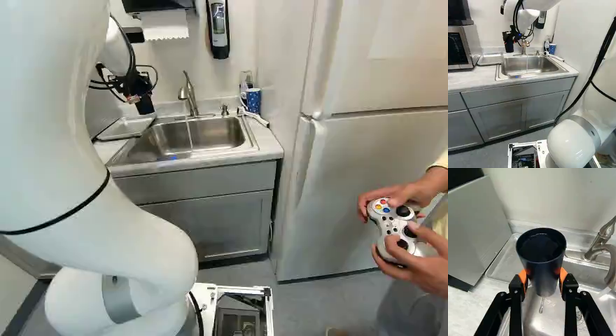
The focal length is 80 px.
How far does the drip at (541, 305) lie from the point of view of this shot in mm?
493 millimeters
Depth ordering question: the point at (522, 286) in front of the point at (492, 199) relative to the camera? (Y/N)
Y
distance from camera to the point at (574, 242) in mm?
475 millimeters
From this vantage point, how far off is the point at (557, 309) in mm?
472 millimeters
